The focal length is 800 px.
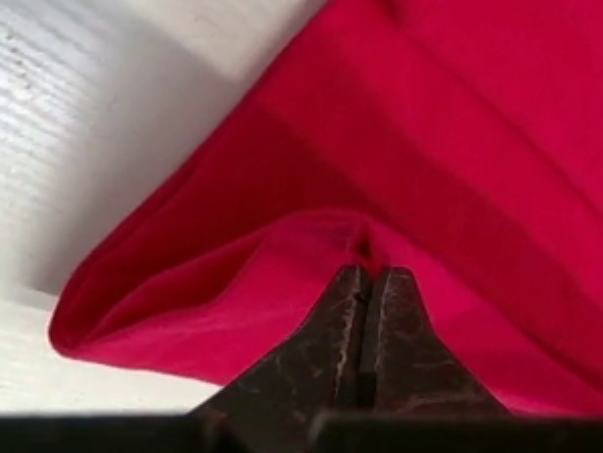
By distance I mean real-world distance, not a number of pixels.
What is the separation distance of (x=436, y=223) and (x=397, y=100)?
58 millimetres

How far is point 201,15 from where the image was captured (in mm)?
178

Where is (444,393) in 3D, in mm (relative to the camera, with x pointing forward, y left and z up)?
(86, -16, -18)

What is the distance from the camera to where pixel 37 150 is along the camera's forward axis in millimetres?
182

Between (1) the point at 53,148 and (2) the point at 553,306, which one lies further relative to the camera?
(2) the point at 553,306

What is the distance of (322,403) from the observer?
0.279 ft

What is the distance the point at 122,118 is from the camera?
186 mm

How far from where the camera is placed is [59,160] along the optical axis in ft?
0.61

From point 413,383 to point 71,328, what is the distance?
0.14m

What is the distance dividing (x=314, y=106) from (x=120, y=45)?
2.05 inches

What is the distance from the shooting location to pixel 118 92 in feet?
0.60

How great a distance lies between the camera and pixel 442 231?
0.26 m

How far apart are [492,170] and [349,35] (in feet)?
0.28

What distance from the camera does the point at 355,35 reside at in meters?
0.20

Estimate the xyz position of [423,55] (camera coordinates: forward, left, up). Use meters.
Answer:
(0.209, -0.033, 0.046)

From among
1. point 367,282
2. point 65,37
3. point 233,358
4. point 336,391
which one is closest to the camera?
point 336,391

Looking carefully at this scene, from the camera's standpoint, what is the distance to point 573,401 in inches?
15.79

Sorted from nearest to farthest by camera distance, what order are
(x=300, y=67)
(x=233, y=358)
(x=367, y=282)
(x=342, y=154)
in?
(x=367, y=282), (x=300, y=67), (x=342, y=154), (x=233, y=358)

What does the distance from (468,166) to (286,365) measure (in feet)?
0.54

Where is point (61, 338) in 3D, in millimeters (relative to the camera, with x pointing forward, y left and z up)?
(211, 60, -28)

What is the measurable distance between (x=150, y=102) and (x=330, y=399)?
4.61 inches

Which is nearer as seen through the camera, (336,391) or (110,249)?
(336,391)

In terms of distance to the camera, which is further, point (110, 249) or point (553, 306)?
point (553, 306)
